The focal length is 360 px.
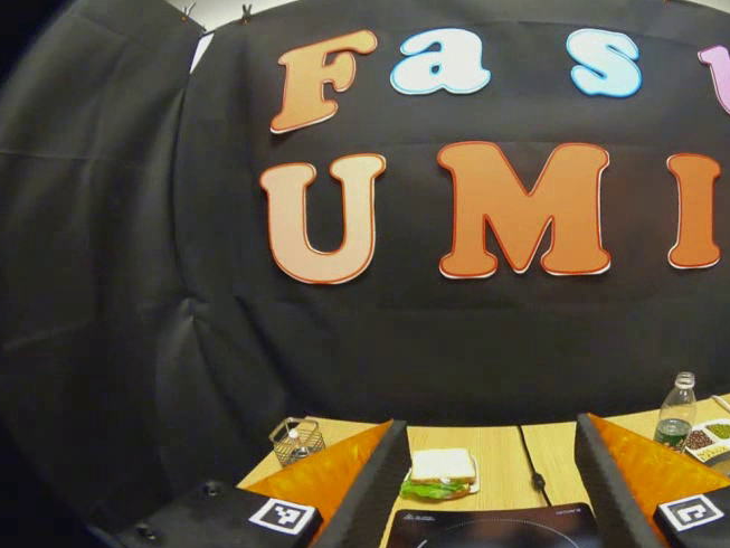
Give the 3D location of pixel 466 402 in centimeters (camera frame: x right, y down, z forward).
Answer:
(20.2, 31.8, 69.8)

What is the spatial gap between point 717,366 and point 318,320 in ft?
3.066

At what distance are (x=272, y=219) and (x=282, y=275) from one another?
13.5 cm

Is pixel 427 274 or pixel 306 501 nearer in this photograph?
pixel 306 501

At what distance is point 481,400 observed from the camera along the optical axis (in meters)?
0.686

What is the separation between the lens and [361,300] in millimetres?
705

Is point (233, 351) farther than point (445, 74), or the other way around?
point (233, 351)

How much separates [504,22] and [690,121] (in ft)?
1.579

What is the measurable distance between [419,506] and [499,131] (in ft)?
2.475

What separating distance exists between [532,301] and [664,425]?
0.358 metres

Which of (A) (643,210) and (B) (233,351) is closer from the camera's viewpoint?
(A) (643,210)

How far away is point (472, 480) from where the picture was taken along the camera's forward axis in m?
0.467

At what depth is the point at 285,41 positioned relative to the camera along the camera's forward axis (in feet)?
2.399

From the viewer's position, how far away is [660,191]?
470 millimetres

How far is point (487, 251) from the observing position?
1.968 ft

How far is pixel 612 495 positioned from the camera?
6.4 centimetres

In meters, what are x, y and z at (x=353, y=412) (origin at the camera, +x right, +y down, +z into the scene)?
(-0.048, 0.377, 0.809)

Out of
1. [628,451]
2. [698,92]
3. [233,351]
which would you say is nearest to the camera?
[628,451]

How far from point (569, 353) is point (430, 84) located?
68.5cm

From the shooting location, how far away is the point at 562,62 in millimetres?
511

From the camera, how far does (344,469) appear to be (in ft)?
0.348

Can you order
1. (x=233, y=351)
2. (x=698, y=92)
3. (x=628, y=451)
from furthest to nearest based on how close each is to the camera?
1. (x=233, y=351)
2. (x=698, y=92)
3. (x=628, y=451)

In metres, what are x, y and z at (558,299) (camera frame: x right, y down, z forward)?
(0.352, 0.057, 0.578)
